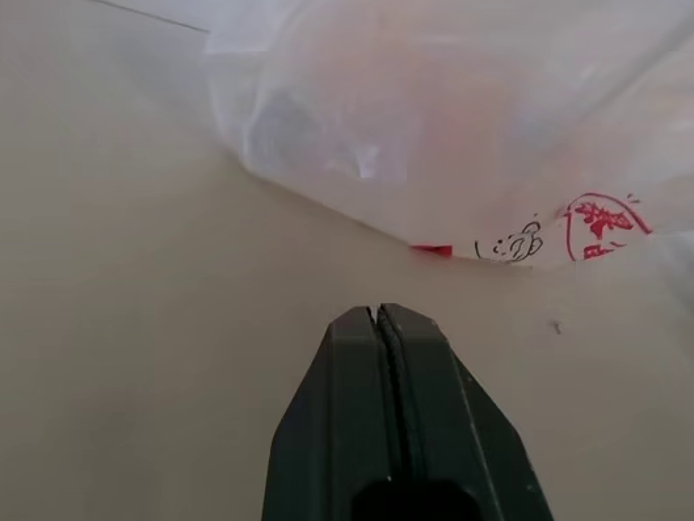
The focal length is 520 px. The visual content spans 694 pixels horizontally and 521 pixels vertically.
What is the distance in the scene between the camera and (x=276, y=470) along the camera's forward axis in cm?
6.2

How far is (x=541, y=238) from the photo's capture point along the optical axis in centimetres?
23.5

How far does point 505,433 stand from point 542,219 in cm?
17.9

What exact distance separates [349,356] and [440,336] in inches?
0.55

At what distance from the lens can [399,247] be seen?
21.0 cm

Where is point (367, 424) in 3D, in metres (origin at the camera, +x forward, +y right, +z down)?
(0.061, 0.002, 0.020)

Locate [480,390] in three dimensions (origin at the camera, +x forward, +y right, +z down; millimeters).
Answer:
(69, 18, 17)

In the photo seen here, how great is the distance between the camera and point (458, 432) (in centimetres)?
6.1

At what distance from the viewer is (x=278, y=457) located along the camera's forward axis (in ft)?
0.208

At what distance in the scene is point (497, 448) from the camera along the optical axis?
0.060m

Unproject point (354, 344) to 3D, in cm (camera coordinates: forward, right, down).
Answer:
(7.4, 0.1, 1.2)

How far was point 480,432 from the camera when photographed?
0.062 meters

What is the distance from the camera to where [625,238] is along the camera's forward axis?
245mm

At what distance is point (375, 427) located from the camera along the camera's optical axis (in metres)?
0.061
